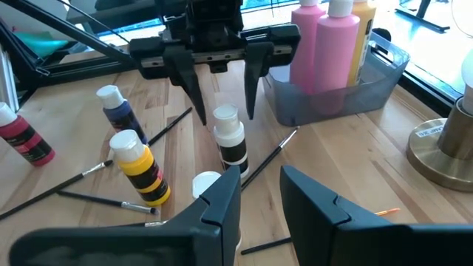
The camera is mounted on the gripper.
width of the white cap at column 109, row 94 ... 2.4 cm
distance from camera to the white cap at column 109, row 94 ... 30.3 cm
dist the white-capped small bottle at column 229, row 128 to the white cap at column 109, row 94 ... 17.2 cm
